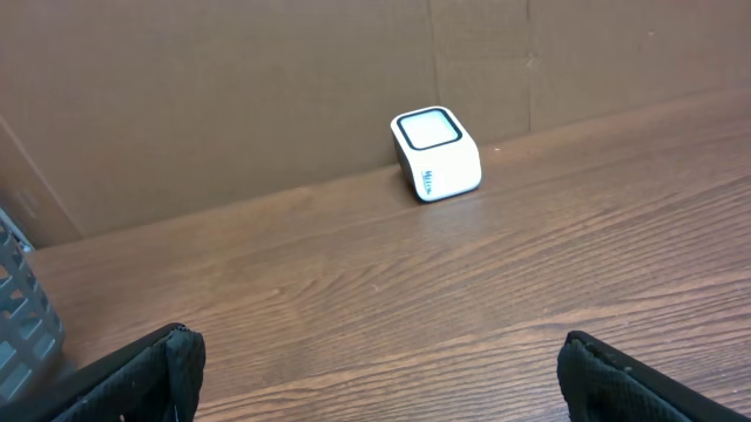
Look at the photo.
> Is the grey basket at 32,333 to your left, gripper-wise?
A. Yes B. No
A.
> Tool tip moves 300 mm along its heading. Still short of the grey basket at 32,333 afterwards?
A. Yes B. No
B.
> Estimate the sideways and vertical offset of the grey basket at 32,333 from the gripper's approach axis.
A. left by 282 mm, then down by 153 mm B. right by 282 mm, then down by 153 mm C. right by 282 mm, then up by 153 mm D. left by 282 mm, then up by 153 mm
A.
